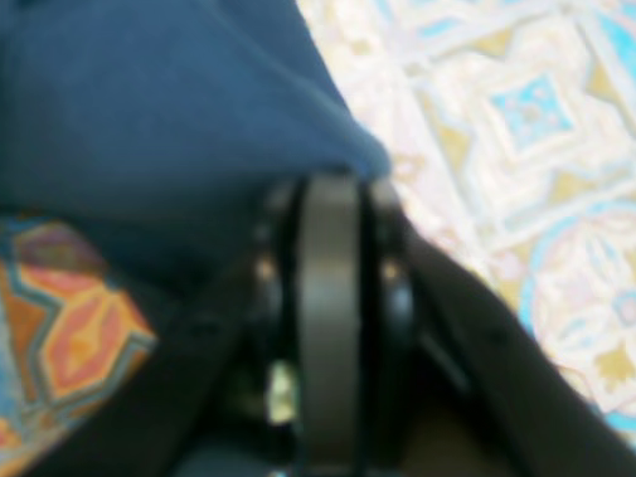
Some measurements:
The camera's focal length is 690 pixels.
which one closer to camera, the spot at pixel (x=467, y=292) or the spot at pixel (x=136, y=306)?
spot at pixel (x=467, y=292)
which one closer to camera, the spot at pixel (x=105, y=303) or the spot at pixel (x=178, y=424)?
spot at pixel (x=178, y=424)
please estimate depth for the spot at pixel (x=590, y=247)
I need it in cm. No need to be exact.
27
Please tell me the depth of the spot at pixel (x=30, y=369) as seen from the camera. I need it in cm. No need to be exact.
25
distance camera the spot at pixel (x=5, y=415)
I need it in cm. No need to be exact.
24
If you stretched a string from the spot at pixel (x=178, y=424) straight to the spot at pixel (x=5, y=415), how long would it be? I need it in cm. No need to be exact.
20
